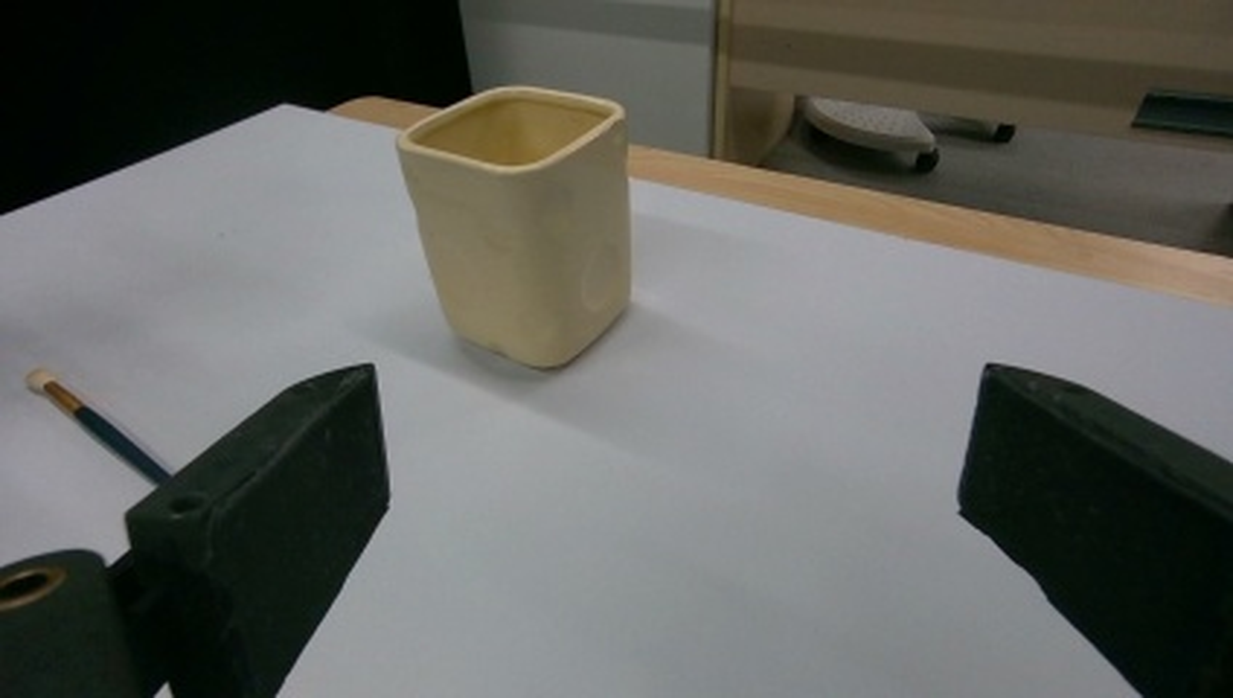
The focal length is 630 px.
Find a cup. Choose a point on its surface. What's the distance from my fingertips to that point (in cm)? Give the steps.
Where the fingertips would meet: pixel (665, 385), depth ≈ 11.2 cm
Cup: pixel (519, 222), depth ≈ 25.1 cm
Ahead = object depth - fingertip depth = 25.1 - 11.2 = 13.9 cm
Right of the fingertips ≈ -4.7 cm
Down from the fingertips ≈ -5.6 cm
Total distance = sqrt(ahead^2 + right^2 + down^2) = sqrt(13.9^2 + (-4.7)^2 + (-5.6)^2) = 15.7 cm
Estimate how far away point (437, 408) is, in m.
0.297
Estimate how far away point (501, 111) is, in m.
0.311
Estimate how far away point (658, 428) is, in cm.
27.9
